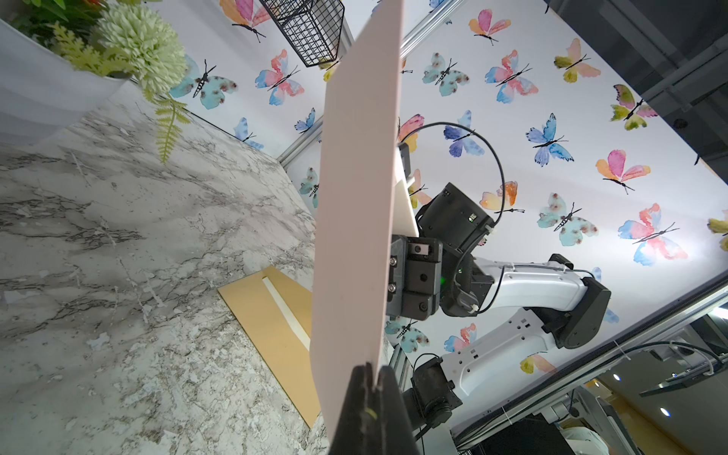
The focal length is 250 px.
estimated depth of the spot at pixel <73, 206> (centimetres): 25.7
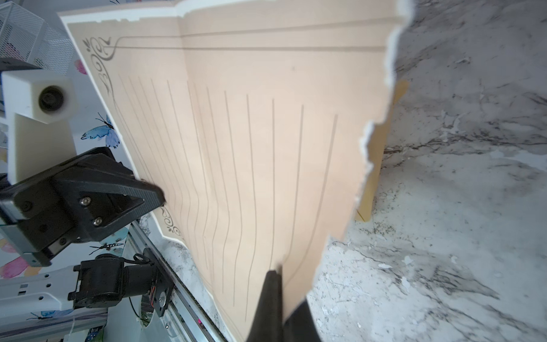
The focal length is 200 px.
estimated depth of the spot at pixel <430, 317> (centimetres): 17.5
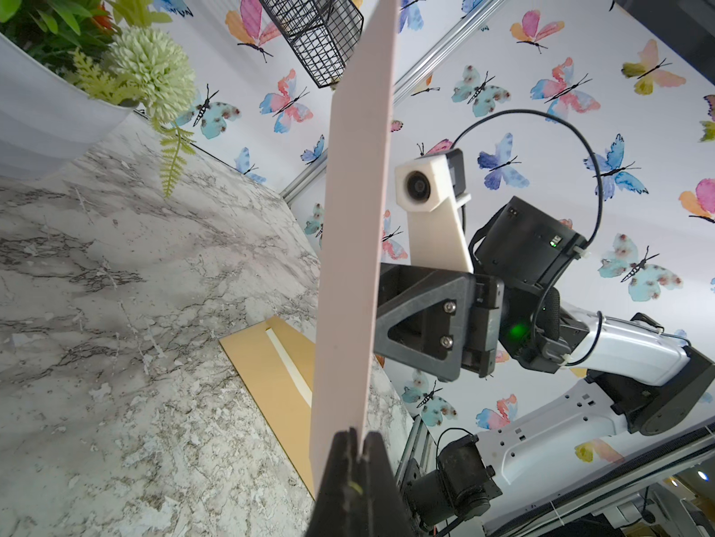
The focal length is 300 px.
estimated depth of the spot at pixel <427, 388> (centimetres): 81.2
